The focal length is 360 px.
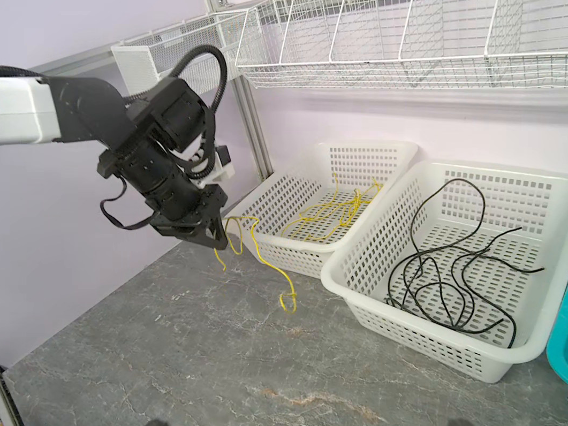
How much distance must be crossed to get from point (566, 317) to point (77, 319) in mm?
794

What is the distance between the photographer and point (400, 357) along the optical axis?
18.27 inches

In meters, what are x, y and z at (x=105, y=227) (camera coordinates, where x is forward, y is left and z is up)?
(0.800, 0.379, -0.030)

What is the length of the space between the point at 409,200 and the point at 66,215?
26.06 inches

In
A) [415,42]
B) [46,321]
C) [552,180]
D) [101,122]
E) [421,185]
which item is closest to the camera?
[101,122]

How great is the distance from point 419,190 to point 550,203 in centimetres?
20.0

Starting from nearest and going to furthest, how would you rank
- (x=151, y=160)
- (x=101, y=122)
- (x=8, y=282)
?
(x=101, y=122), (x=151, y=160), (x=8, y=282)

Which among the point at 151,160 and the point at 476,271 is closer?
the point at 151,160

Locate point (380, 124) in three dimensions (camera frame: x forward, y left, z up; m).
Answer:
(0.747, -0.204, 0.171)

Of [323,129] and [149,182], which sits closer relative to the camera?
[149,182]

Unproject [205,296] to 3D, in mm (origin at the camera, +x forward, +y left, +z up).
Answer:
(677, 144, -147)

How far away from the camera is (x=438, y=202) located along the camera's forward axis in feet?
2.152

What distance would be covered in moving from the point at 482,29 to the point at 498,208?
10.40 inches

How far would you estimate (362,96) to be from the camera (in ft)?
2.455

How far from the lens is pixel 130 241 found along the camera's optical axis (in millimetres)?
842

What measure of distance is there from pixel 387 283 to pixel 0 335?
2.370ft

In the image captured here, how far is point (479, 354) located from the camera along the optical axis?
0.333 m

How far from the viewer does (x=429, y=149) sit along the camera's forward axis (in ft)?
2.280

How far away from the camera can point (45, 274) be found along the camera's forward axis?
28.96 inches

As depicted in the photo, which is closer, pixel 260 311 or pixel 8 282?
pixel 260 311

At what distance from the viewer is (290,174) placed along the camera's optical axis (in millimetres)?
795

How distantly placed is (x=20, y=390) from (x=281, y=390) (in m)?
0.455

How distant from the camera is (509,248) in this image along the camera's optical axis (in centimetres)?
55.9
